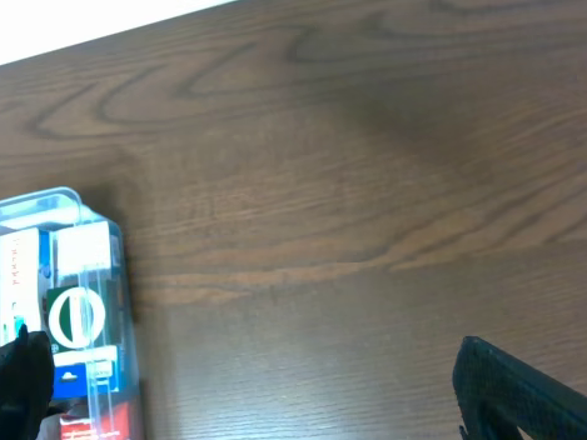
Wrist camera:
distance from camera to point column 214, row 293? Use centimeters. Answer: Roughly 41.6 centimeters from the viewpoint.
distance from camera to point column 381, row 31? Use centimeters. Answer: Roughly 46.1 centimeters from the viewpoint.
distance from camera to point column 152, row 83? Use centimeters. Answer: Roughly 47.3 centimeters from the viewpoint.
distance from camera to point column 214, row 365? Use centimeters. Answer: Roughly 40.1 centimeters from the viewpoint.
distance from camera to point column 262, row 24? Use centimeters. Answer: Roughly 47.6 centimeters from the viewpoint.
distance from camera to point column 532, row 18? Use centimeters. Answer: Roughly 44.9 centimeters from the viewpoint.
